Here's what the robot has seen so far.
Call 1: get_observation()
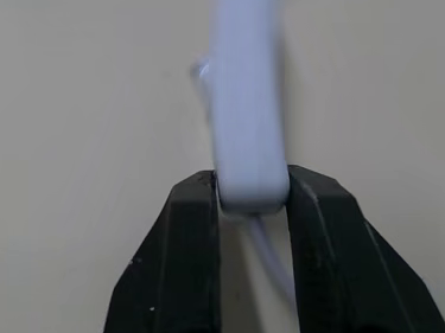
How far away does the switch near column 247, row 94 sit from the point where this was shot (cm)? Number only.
9.4

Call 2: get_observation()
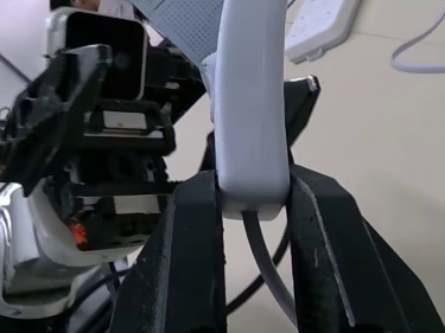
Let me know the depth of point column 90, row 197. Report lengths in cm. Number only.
18.4

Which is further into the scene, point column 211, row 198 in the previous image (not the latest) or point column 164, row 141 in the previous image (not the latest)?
point column 164, row 141 in the previous image (not the latest)

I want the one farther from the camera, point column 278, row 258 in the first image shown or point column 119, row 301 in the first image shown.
point column 278, row 258 in the first image shown

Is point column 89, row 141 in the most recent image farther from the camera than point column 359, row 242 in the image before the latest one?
Yes.

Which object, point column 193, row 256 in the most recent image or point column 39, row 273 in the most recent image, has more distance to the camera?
point column 39, row 273 in the most recent image

